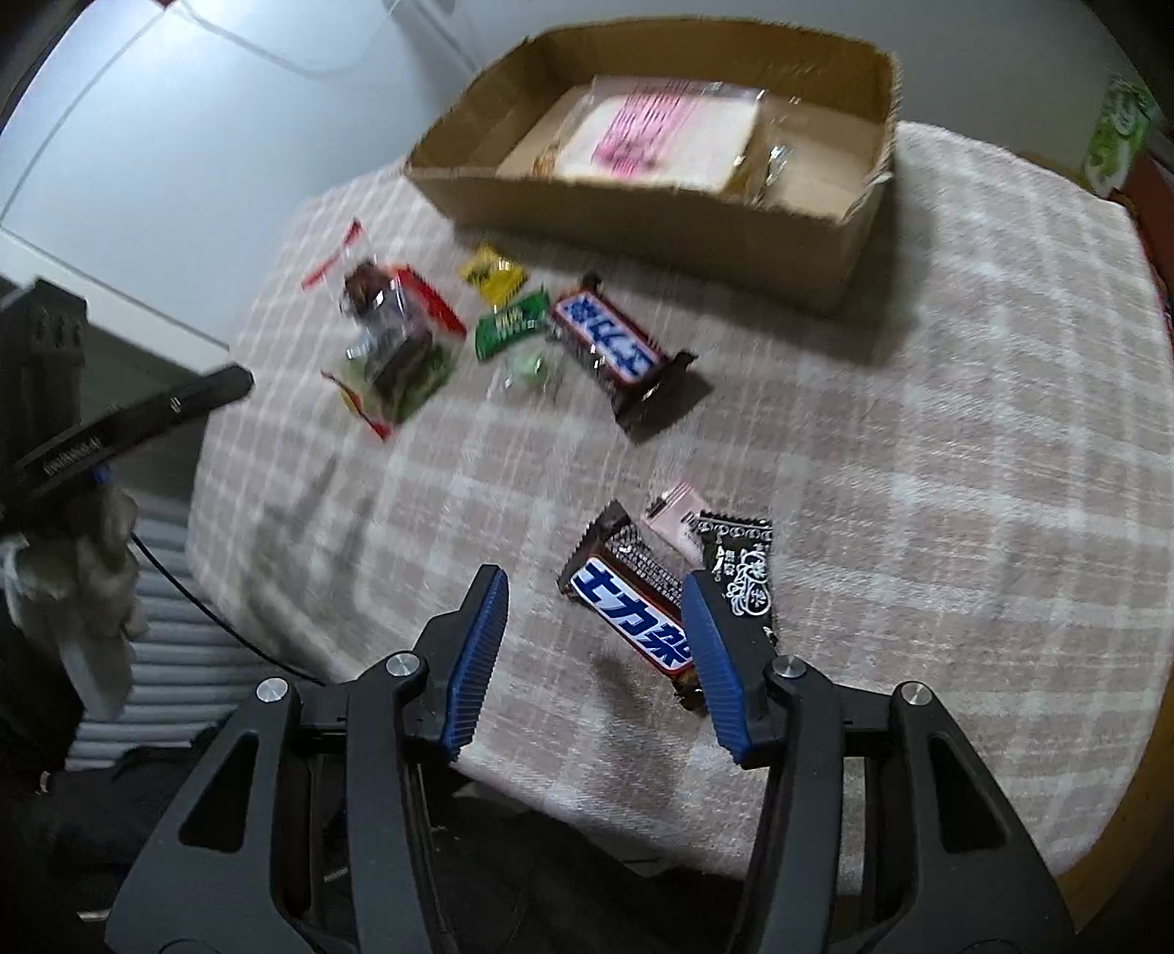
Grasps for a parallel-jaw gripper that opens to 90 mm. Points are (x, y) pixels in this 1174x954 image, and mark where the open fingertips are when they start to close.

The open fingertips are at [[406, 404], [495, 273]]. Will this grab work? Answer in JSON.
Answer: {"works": false, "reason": "slips"}

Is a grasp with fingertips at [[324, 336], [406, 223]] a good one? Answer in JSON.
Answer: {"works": true}

